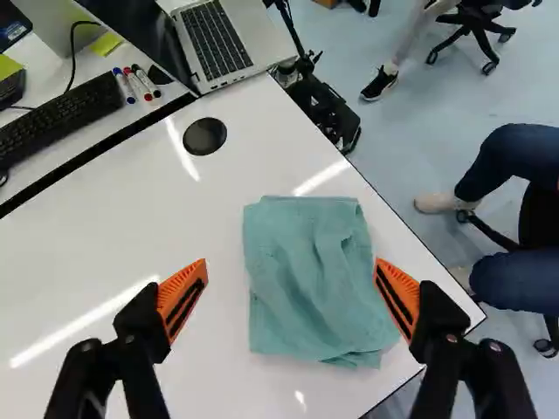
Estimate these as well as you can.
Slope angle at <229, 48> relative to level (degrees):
1
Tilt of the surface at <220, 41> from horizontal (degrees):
0
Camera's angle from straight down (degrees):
22
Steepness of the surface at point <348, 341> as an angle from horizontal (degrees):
23
